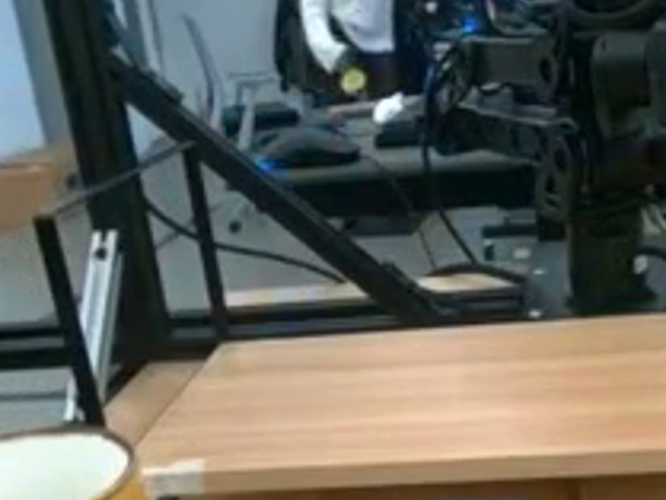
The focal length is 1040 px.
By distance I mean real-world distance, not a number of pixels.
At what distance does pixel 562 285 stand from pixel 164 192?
0.31m

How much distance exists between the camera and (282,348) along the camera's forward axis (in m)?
0.68

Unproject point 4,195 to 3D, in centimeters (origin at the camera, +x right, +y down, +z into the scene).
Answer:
(-156.6, -24.6, 514.5)

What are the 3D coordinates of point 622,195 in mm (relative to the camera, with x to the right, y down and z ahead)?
(206, -38, 731)

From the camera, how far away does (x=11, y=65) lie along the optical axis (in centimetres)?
577.1

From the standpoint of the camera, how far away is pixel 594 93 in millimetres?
683

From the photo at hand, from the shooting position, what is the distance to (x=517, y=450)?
485 mm

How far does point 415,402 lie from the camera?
559 millimetres

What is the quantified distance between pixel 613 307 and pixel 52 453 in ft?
1.55

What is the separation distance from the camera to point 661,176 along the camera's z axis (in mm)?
718

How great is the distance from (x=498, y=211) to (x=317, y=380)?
2.029 feet

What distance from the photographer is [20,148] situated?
5.81 m

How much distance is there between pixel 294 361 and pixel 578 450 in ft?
0.74

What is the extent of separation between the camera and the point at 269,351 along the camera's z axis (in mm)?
672

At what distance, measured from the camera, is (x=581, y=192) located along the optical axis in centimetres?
72.3

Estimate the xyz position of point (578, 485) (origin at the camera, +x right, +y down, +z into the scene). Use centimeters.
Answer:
(12.9, 12.4, 52.9)

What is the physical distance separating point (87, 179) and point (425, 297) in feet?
0.88
